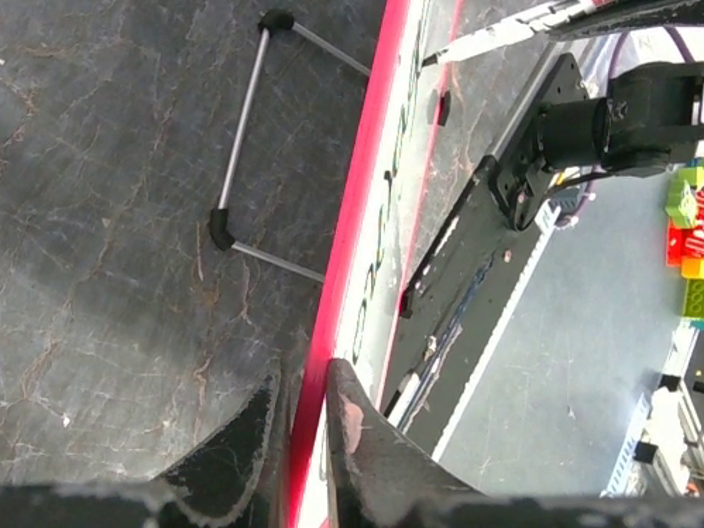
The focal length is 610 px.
Distance of the spot at (323,264) from the lens (inches)?

Along the camera's viewing axis, the spot at (323,264) is 16.9 in out.

Work out how far the spot at (470,483) is from the camera's viewpoint. I need it in inches.

The camera is separated from the spot at (470,483) by 22.1 in.

Which is further into the scene, the spot at (140,253) or the spot at (309,408)?

Of the pair the spot at (140,253) and the spot at (309,408), the one farther out is the spot at (140,253).

Now find how far the spot at (140,253) is from the spot at (212,55). I need it in inches.

The direct distance between the spot at (212,55) and the spot at (140,253) works out to 5.0 in.

How far away does the spot at (83,300) sit from the point where this was shot (inches)?

The depth at the spot at (83,300) is 12.3 in.

